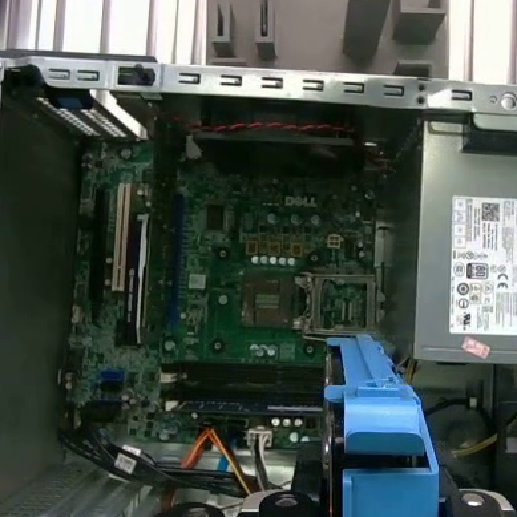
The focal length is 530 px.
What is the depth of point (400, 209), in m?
0.369
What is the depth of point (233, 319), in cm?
42.9
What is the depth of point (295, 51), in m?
0.453
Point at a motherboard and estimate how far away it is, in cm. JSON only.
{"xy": [222, 271], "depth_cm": 43.0}
